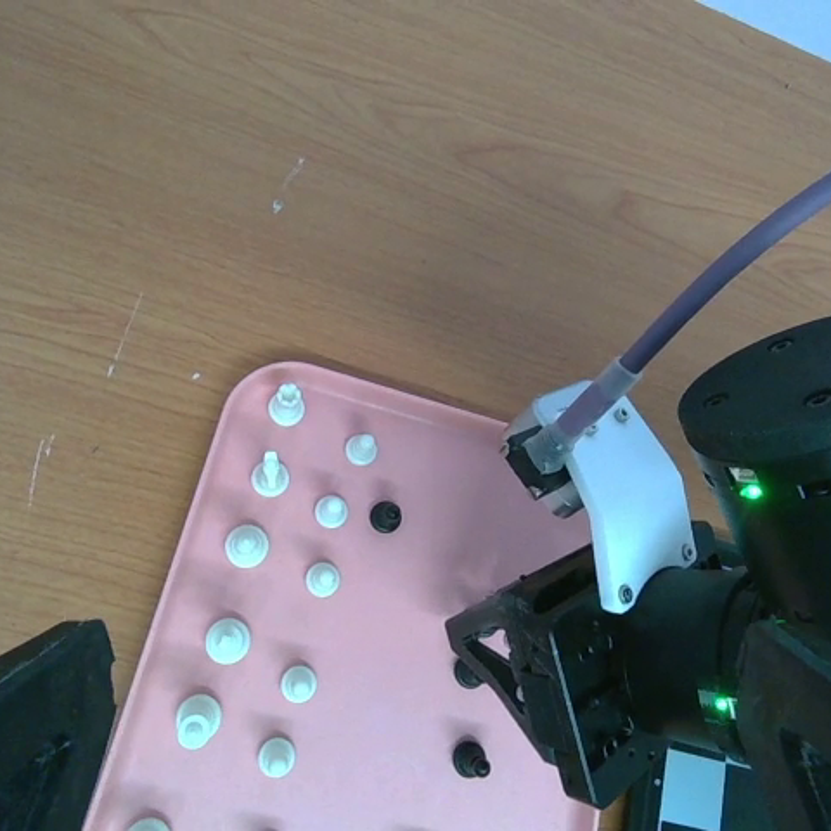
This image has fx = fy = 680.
Query: What's the horizontal offset of the pink tray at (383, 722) from the tool tip in this view?
Result: left 0.019 metres
Query: Along the tool's pointing axis, how far past the tip is the pink tray?
Result: 0.152 metres
